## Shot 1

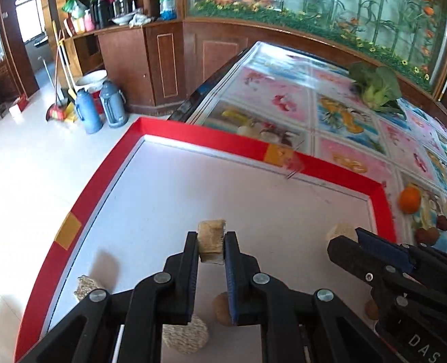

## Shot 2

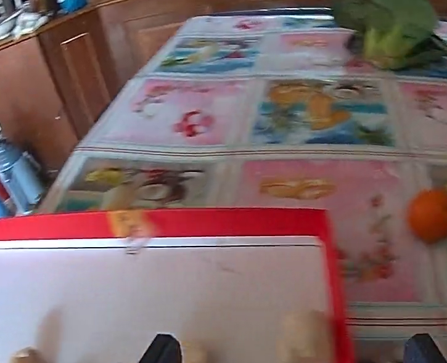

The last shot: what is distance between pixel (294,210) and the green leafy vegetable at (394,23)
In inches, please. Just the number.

11.3

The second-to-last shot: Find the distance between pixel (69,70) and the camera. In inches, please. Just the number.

49.4

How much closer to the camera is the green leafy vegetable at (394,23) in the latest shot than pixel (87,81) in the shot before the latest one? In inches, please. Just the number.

35.3

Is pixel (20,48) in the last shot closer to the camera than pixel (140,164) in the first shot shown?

No

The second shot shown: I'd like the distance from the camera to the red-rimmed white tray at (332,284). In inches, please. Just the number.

7.2

